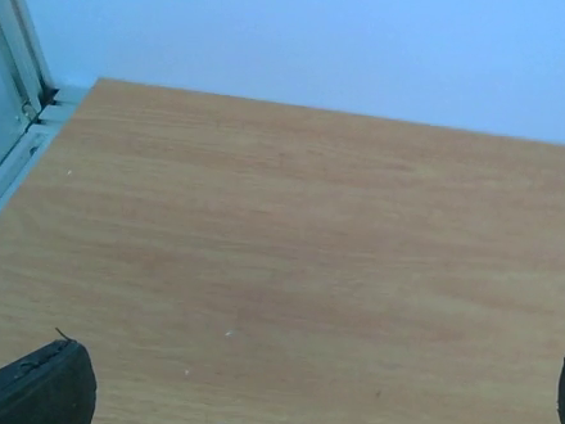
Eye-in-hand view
How much distance separates the camera from the spot at (258,157)?
A) 17 inches
B) 8 inches
A
Give me the depth of the spot at (324,98).
A) 29 inches
B) 19 inches
B
Range to the spot at (45,365)?
A) 5 inches
B) 3 inches
B
What's the range from the camera to the spot at (521,184)?
A) 17 inches
B) 26 inches
A
